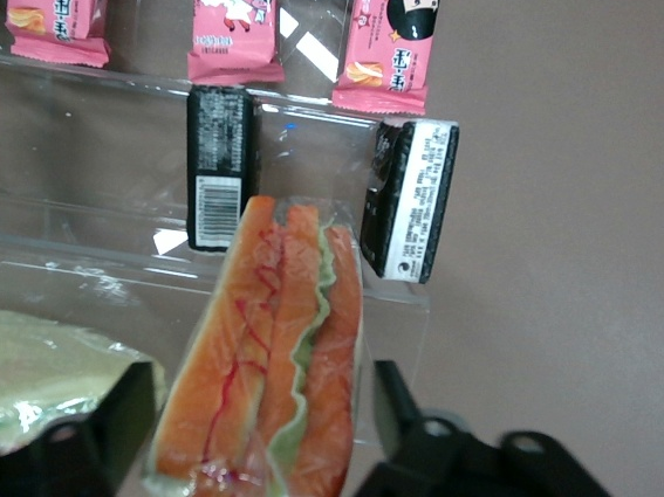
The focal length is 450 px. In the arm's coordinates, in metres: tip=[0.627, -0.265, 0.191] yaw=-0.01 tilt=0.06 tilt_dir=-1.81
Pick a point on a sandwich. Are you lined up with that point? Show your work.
Sandwich: at (267, 370)
Where the gripper would land: (267, 371)
Error right in the image ≈ 0.003 m
Error up in the image ≈ 0.016 m
Image right, in the arm's axes = (cos(yaw), sin(yaw)) = (cos(-0.01), sin(-0.01)) = (1.000, -0.010)
Image up, in the arm's axes = (-sin(yaw), cos(yaw)) = (0.010, 1.000)
Move = error right × image right + error up × image up = 0.003 × (1.000, -0.010) + 0.016 × (0.010, 1.000) = (0.003, 0.016) m
New position = tip + move = (0.627, -0.265) + (0.003, 0.016) = (0.630, -0.249) m
Length of the move = √(0.003² + 0.016²) = 0.016 m
Lined up (within 0.02 m)? 0.016 < 0.02, so yes
